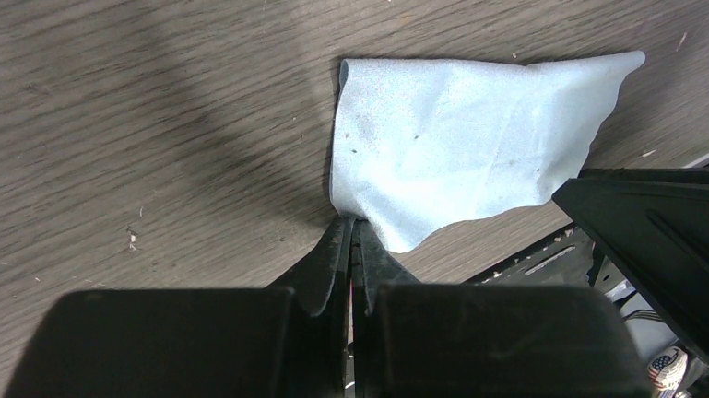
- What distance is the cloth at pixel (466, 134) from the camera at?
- 5.9 inches
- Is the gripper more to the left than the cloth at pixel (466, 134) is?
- yep
